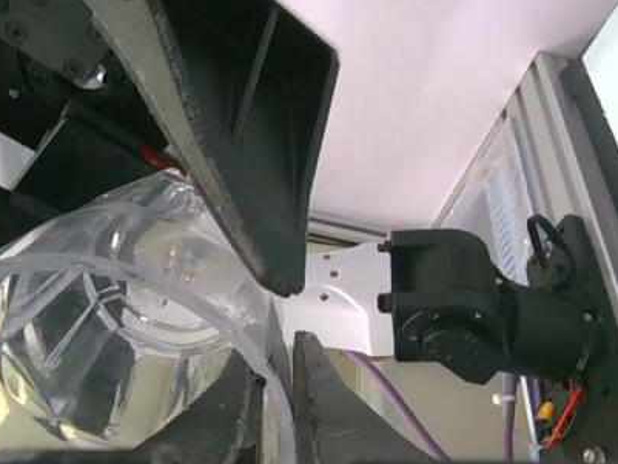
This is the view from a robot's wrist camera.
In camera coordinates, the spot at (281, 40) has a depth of 17.3 centimetres.
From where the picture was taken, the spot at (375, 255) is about 41.3 centimetres away.
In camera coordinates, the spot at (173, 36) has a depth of 13.9 centimetres.
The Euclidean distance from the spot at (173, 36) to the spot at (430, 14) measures 49.5 centimetres.
